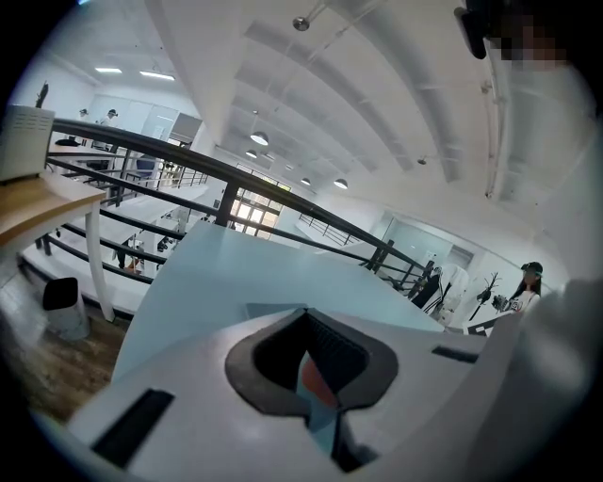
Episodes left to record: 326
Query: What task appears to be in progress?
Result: Operating a gripper above a pale blue surface
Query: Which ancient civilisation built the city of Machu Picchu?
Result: Machu Picchu was built by the Inca civilisation.
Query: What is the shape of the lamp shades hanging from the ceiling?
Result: The hanging lamp shades are dome-shaped.
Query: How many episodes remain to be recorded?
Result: There are 326 episodes left to record.
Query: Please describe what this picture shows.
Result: The picture shows a wide-angle view from a gripper over a pale blue surface in a bright white room with dark railings, hanging lamps, desks and a few people in the background.
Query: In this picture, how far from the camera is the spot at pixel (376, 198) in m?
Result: 4.69 metres
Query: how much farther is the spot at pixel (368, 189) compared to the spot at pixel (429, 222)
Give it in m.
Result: 1.66 metres
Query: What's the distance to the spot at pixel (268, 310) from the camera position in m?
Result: 0.26 metres
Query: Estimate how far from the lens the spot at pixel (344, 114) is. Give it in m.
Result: 2.85 metres
